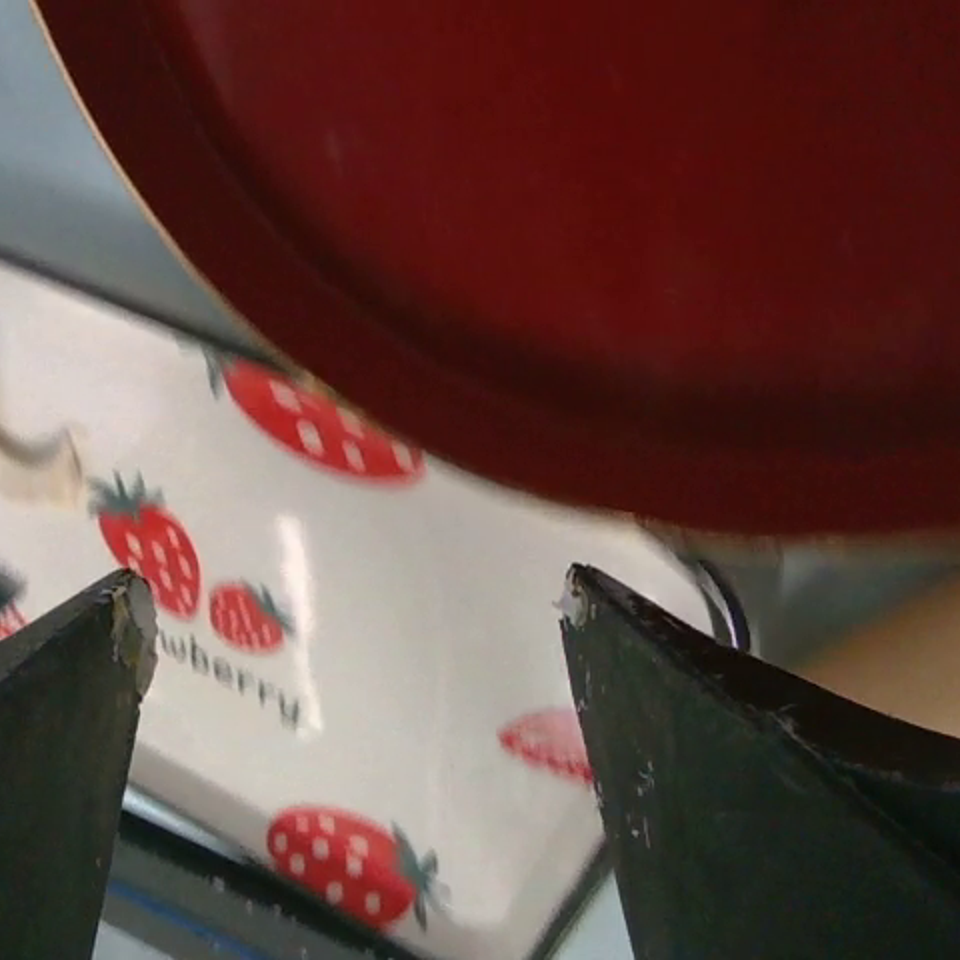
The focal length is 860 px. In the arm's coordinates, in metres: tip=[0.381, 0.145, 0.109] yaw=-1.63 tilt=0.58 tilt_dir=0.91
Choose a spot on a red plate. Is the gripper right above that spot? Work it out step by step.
Red plate: pixel (737, 261)
Spot straight below the gripper: (518, 391)
Offset right in the picture ≈ 0.042 m
Offset up in the picture ≈ 0.039 m
Picture right, in the arm's axes = (cos(yaw), sin(yaw)) = (cos(-1.63), sin(-1.63)) = (-0.059, -0.998)
Picture up, in the arm's axes = (-sin(yaw), cos(yaw)) = (0.998, -0.059)
Move = offset right × picture right + offset up × picture up = 0.042 × (-0.059, -0.998) + 0.039 × (0.998, -0.059) = (0.036, -0.044) m
Target = tip + move = (0.381, 0.145) + (0.036, -0.044) = (0.417, 0.101) m
Length of the move = √(0.036² + (-0.044)²) = 0.057 m
Lined up (within 0.02 m)? 0.057 ≥ 0.02, so no
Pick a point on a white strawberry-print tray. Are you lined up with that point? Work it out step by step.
White strawberry-print tray: pixel (361, 739)
Spot straight below the gripper: (518, 391)
Offset right in the picture ≈ -0.050 m
Offset up in the picture ≈ -0.165 m
Picture right, in the arm's axes = (cos(yaw), sin(yaw)) = (cos(-1.63), sin(-1.63)) = (-0.059, -0.998)
Picture up, in the arm's axes = (-sin(yaw), cos(yaw)) = (0.998, -0.059)
Move = offset right × picture right + offset up × picture up = -0.050 × (-0.059, -0.998) + (-0.165) × (0.998, -0.059) = (-0.162, 0.060) m
Target = tip + move = (0.381, 0.145) + (-0.162, 0.060) = (0.219, 0.205) m
Length of the move = √((-0.162)² + 0.060²) = 0.173 m
Lined up (within 0.02 m)? 0.173 ≥ 0.02, so no
